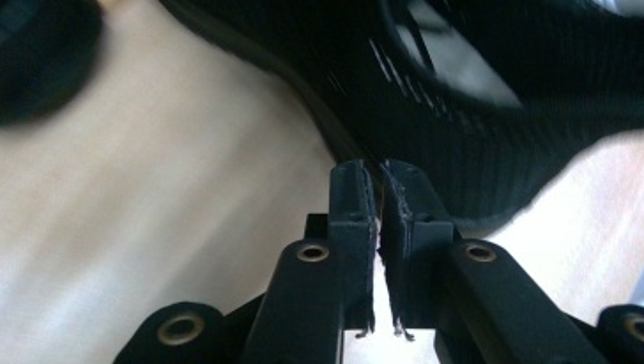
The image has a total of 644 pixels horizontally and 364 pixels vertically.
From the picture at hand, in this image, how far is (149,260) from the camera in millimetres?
179

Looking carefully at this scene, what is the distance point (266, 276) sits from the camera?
181 mm

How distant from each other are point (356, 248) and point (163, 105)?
15.6cm

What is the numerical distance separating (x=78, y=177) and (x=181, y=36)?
0.088 metres

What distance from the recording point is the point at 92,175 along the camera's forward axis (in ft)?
0.612

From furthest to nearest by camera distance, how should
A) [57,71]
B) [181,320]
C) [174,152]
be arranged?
[174,152]
[57,71]
[181,320]

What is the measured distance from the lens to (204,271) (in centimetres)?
18.0

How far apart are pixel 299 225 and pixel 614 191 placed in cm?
17.3

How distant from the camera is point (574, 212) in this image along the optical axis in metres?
0.199

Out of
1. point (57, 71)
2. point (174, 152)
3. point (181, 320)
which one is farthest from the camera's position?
point (174, 152)

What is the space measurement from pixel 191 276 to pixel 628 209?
23.0 cm

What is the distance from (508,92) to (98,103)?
0.218 meters

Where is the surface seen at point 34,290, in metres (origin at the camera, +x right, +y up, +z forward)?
(-0.127, -0.048, 0.173)

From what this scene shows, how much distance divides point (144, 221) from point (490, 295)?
165 millimetres

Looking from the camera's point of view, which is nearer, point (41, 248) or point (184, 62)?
point (41, 248)

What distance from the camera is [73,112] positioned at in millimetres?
193

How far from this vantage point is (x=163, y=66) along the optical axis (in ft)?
0.663

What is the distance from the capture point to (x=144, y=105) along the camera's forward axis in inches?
7.74

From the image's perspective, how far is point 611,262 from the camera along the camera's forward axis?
0.636ft

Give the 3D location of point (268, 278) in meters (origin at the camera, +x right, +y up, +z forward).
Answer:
(-0.025, -0.045, 0.181)

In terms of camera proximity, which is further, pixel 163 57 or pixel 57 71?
pixel 163 57

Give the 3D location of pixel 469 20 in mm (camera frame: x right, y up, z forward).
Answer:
(84, 92, 213)
